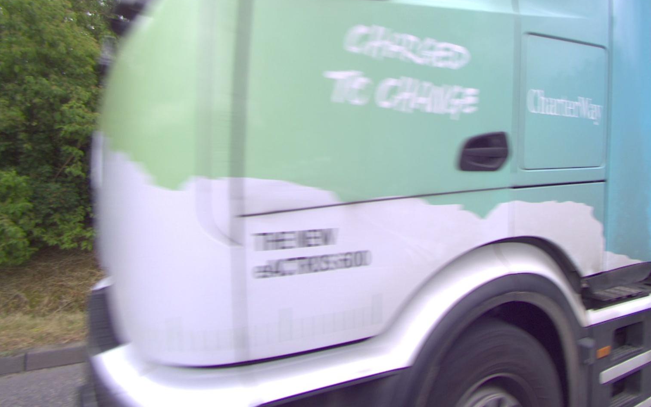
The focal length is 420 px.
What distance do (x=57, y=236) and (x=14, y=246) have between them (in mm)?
583

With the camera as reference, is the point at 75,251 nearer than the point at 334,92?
No

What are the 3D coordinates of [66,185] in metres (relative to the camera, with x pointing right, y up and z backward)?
(-3.56, 0.25, -6.22)

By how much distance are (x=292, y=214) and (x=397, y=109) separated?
760mm

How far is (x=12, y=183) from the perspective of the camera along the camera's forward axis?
5238mm

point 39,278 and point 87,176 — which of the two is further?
point 87,176

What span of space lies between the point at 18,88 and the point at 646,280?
285 inches

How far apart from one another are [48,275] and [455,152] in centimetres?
585

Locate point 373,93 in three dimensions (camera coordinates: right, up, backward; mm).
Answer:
(187, 402, -1593)

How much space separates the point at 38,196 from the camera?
227 inches

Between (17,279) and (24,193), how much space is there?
3.32ft

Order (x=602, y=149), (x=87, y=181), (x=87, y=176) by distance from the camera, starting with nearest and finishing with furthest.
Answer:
(x=602, y=149) < (x=87, y=181) < (x=87, y=176)

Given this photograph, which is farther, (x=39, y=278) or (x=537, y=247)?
(x=39, y=278)

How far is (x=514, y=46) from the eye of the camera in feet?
5.48

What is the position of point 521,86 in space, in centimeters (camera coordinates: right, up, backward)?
(82, 47, -170)

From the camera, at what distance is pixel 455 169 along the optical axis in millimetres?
1586

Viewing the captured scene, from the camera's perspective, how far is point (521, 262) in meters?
1.78

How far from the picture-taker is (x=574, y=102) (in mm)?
1881

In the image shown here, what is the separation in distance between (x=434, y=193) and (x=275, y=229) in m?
1.02

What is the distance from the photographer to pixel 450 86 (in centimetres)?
155

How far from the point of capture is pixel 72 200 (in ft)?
19.7

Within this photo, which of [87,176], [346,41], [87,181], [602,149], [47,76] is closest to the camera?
[346,41]

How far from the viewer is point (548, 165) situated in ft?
5.95
